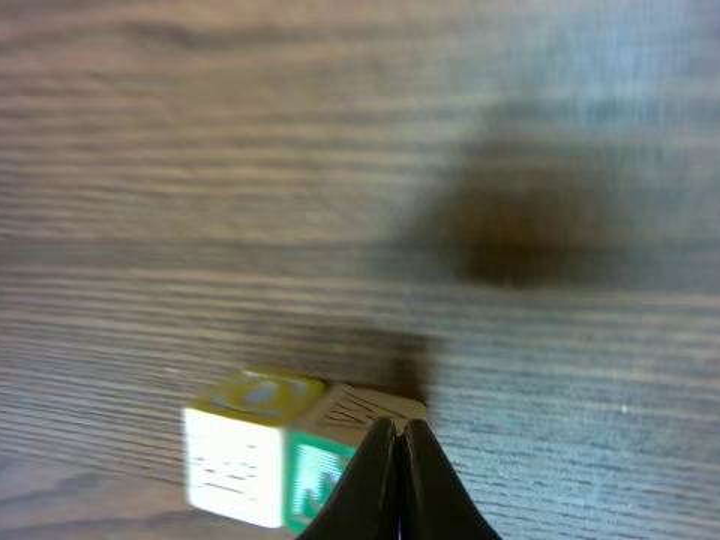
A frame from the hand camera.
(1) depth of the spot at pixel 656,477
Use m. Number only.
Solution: 0.123
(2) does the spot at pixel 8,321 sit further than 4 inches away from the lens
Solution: Yes
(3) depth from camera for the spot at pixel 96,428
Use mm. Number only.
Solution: 190
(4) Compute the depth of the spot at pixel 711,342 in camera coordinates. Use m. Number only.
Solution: 0.112
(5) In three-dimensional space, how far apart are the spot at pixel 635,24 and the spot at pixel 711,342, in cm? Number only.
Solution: 7.8
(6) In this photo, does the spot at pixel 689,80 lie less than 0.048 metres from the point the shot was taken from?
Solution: No
